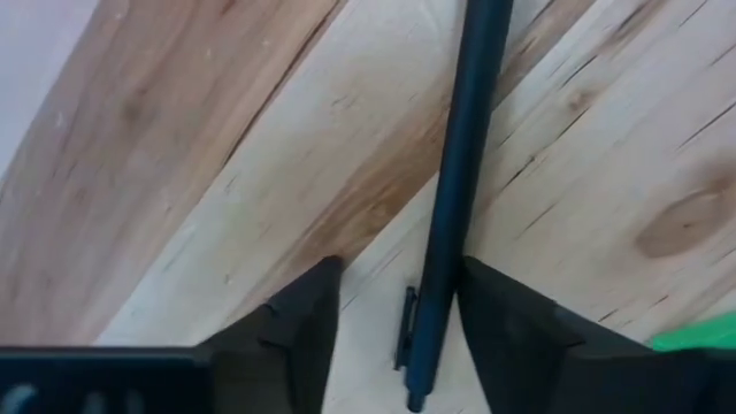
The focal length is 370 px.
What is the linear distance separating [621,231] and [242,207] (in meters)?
0.10

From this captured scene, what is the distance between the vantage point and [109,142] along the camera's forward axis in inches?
3.57

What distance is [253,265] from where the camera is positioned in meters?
0.10

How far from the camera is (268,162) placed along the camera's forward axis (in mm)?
93

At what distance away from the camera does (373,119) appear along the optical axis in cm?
8.9

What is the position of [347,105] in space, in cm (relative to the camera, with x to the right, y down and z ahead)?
(-0.5, -2.5, 8.8)

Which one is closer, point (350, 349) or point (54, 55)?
point (54, 55)

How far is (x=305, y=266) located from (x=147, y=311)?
0.05 metres

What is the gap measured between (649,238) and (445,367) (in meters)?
0.07

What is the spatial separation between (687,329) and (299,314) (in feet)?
0.39

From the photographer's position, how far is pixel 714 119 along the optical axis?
90 mm

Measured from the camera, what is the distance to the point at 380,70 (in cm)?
8.6

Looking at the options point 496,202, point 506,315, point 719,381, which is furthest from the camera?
point 496,202

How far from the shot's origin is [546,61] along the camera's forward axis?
8.5 cm

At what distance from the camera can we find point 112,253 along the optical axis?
0.332 ft

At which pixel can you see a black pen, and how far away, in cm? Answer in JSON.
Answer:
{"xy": [453, 197], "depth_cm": 9.0}

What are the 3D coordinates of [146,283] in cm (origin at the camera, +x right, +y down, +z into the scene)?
(-6.3, 2.1, 10.5)

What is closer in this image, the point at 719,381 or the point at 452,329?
the point at 719,381
